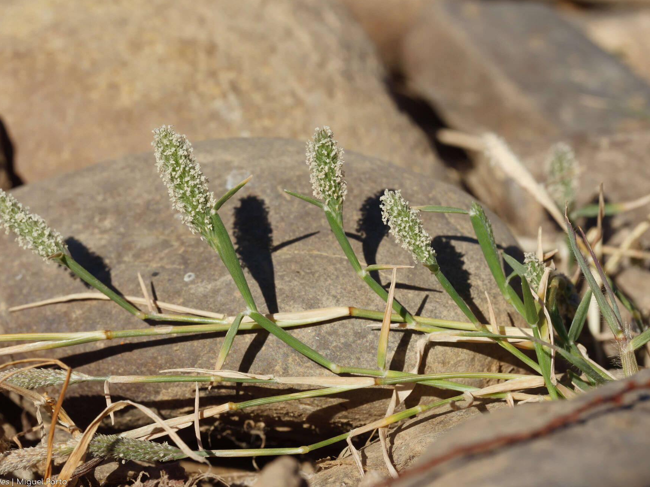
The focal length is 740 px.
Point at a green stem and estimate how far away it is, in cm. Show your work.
Position in the image: (357, 264)
Edges: (324, 209), (410, 323)
Span in the image = √((410 - 324)² + (323 - 209)²) = 143 px
Real span ≈ 3.5 cm
Depth = focal length × real span / span in the image = 740 × 3.5 / 143 = 18.1 cm
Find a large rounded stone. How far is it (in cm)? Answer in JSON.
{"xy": [196, 277], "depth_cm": 20.3}
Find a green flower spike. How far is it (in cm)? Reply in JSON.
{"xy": [44, 241], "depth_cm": 18.1}
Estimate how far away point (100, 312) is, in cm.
20.2
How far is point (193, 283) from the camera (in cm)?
20.2
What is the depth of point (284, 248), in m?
0.21
